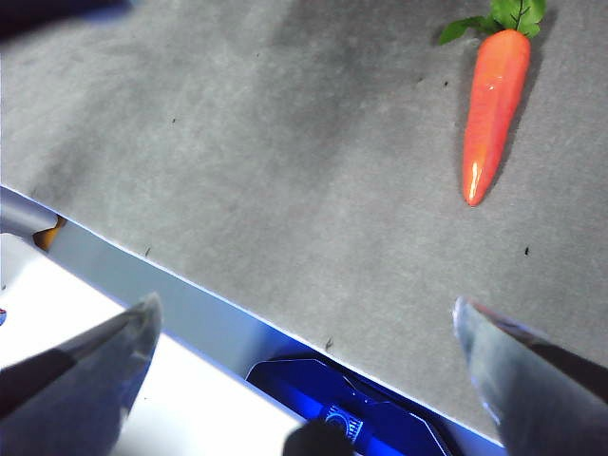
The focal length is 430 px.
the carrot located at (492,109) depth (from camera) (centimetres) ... 32.6
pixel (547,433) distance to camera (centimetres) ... 9.3
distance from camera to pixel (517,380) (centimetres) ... 10.3
